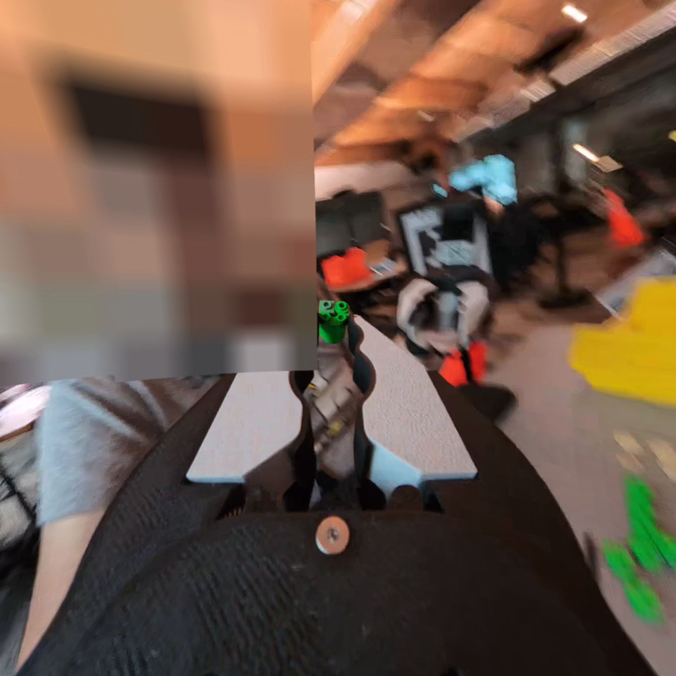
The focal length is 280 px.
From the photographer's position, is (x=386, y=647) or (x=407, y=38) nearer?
(x=386, y=647)

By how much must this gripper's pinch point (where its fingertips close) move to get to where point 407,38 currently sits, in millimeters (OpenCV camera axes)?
(727, -3106, 2805)

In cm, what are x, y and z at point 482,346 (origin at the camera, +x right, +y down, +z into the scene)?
(30.5, 1.7, 59.9)

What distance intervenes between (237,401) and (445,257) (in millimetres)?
352

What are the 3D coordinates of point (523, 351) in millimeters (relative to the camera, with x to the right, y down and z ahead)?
(378, 28, 577)

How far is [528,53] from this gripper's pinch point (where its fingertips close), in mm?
6954

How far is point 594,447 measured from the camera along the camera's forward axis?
0.326 metres

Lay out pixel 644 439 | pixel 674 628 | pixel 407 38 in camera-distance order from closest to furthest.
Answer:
pixel 674 628, pixel 644 439, pixel 407 38

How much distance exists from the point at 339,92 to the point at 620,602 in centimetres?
457.4

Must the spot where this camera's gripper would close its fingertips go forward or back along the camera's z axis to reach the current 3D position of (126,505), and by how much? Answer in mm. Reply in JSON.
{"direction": "back", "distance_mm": 95}

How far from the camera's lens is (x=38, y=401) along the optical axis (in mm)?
1624

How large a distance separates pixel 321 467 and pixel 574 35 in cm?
756.3

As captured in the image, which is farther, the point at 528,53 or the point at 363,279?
the point at 528,53

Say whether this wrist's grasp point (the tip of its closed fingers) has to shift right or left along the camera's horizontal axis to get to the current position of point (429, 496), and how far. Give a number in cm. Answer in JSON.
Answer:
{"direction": "right", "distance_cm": 2.2}

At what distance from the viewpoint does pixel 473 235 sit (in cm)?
33.4

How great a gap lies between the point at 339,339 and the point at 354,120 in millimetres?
4837

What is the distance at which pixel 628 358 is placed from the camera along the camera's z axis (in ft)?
1.186

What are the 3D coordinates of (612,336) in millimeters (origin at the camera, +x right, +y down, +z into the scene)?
(351, -2, 362)

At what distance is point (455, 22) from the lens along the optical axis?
2907 millimetres

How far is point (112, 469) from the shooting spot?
0.276 m

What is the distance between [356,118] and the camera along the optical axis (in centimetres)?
391.6

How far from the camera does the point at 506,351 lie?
2.043 metres

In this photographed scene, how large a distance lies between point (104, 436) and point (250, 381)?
30.1 cm

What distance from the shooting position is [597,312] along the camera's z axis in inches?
86.92

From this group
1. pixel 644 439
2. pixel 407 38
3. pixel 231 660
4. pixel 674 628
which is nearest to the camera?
pixel 231 660

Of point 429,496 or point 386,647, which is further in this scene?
point 429,496

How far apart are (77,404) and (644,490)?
560 millimetres
